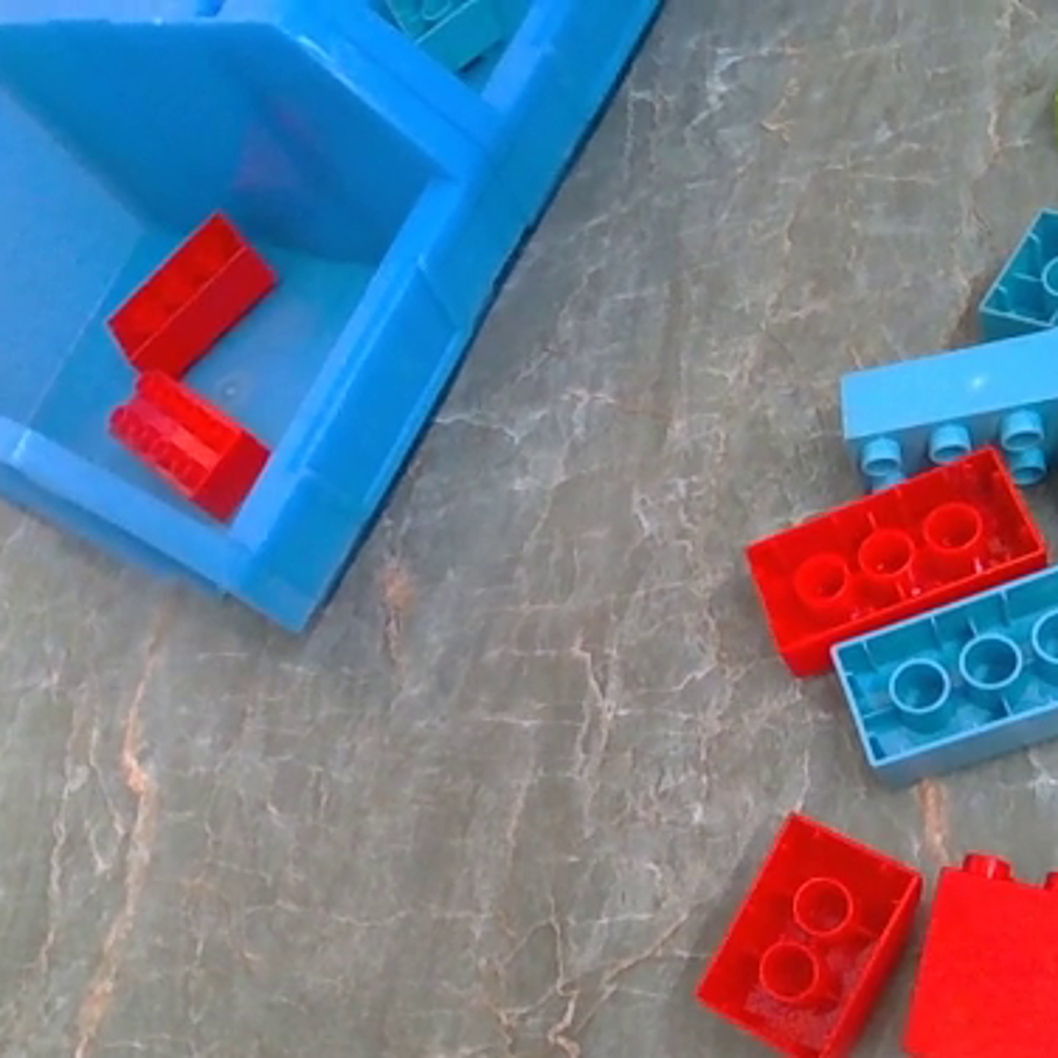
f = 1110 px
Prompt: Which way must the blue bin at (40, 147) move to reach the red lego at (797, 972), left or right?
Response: right

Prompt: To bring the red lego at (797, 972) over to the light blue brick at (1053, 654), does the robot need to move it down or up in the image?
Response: up

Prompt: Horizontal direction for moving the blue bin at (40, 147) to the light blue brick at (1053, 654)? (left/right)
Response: right

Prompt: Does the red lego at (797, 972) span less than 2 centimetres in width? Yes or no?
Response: no

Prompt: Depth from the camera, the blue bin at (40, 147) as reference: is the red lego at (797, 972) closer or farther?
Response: closer

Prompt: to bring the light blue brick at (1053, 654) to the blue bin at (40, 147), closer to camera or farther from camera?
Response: farther

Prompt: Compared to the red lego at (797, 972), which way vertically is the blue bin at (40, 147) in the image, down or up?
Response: up

